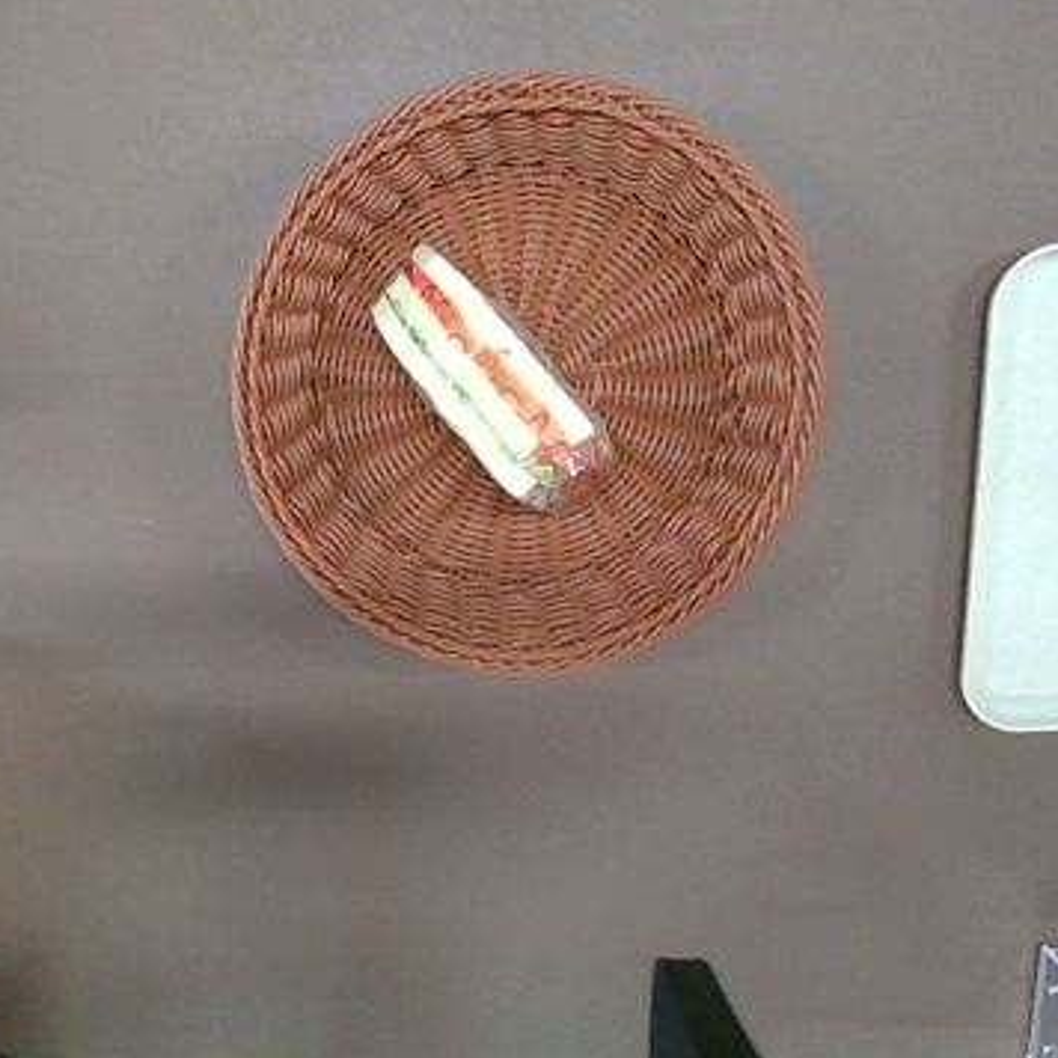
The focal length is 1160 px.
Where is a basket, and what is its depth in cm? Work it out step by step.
Location: (340, 518)
Edges: (529, 75), (529, 670)
Size in the image = 670 - 75 = 595 px
Physical size: about 29.0 cm
Distance = focal length * physical size / size in the image = 1160 * 29.0 / 595 = 56.5 cm
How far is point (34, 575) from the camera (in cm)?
66.9
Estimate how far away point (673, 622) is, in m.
0.599
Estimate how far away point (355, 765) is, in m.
0.689
